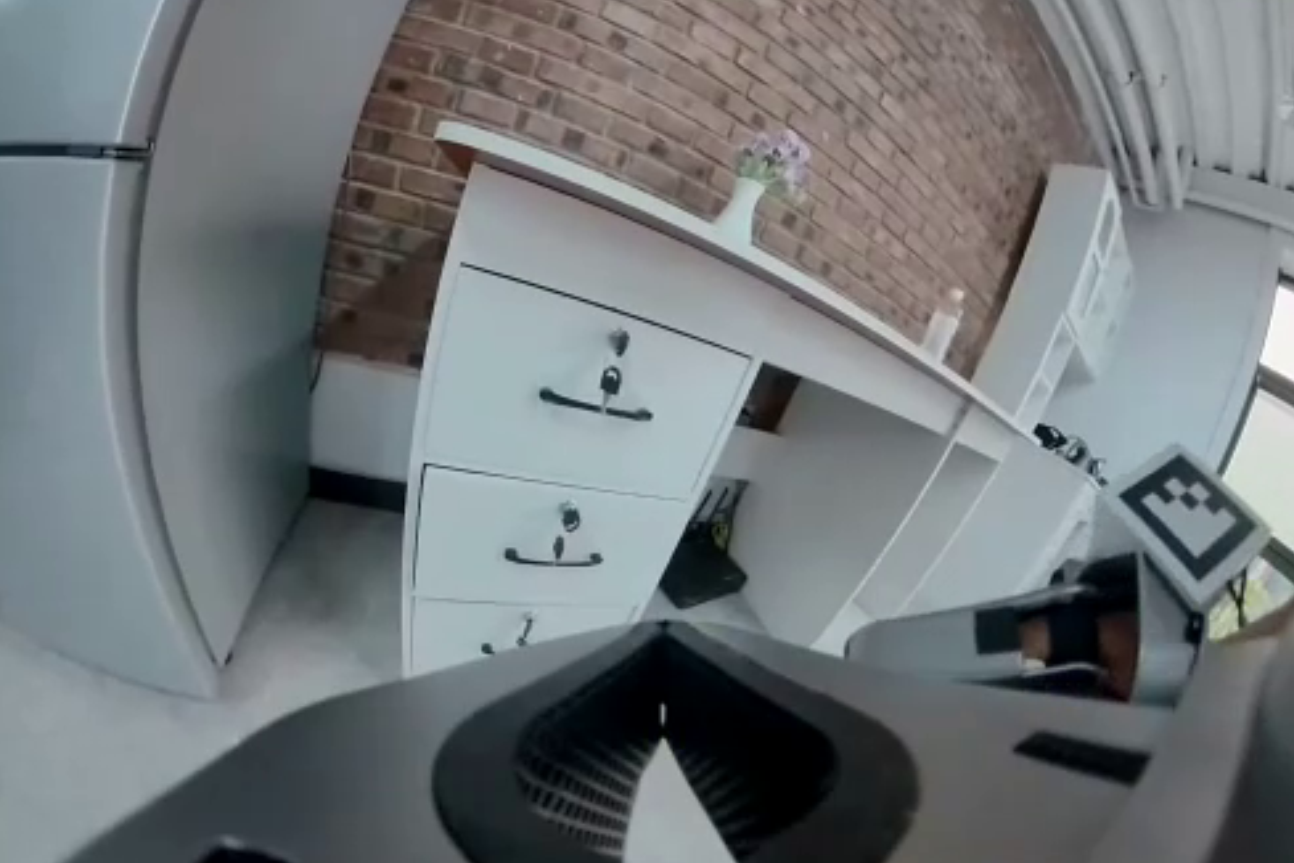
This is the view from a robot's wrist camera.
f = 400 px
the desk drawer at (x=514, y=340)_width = 17 centimetres
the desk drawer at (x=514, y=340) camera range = 32 centimetres
